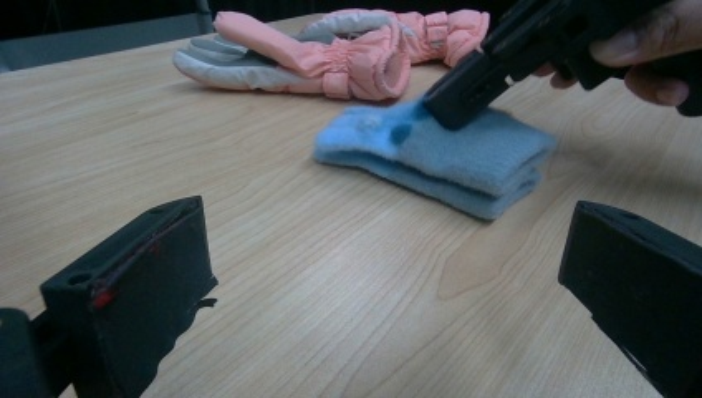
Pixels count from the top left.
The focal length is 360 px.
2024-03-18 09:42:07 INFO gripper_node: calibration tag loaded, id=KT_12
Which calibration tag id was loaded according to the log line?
KT_12
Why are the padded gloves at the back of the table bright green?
They're pink and grey, not green.
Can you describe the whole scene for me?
A soft, folded blue fabric item lies on a light wood-grain table, and a hand reaches in from the right with a black tool touching it. Padded winter gloves lie behind it. Two dark gripper jaws show at the lower left and right of the view.
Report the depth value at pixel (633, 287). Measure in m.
0.071m
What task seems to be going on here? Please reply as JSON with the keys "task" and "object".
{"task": "pressing or handling a folded item with a black hand-held tool", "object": "soft blue folded fabric"}
